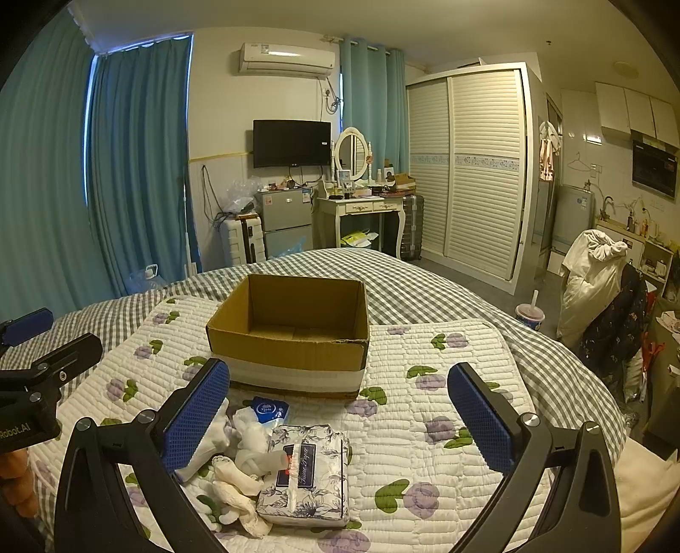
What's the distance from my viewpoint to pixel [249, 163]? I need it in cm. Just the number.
197
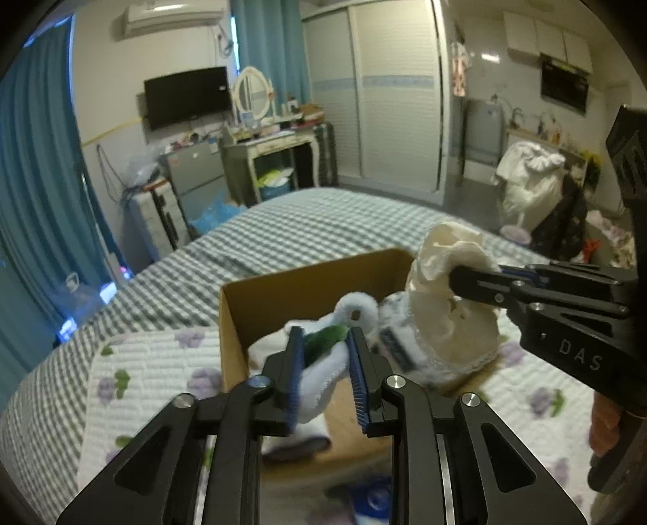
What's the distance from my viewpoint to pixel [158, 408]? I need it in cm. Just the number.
22
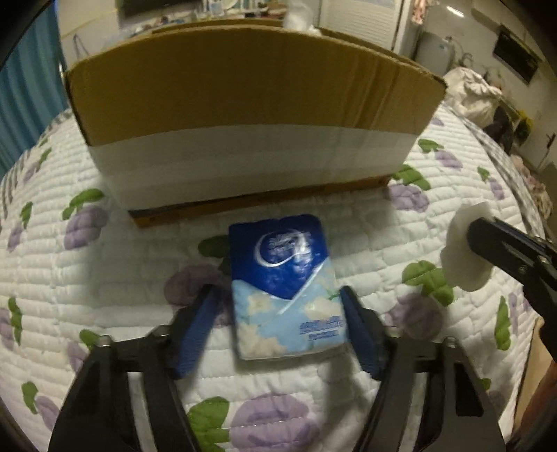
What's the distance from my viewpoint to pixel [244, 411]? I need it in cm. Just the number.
8
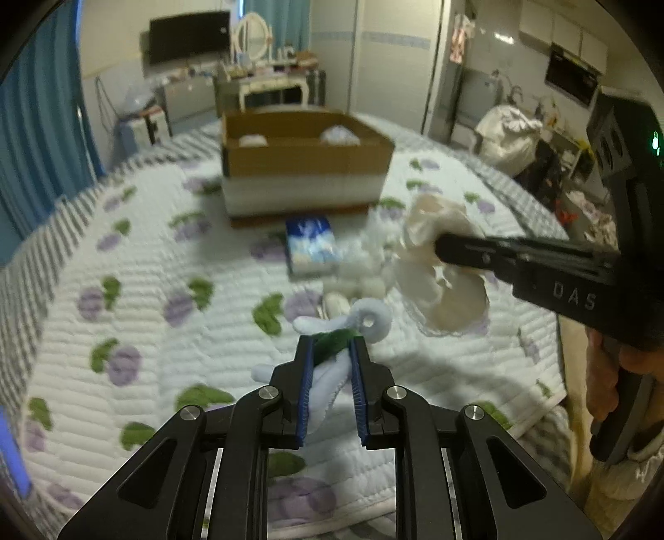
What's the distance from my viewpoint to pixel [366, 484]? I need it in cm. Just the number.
11
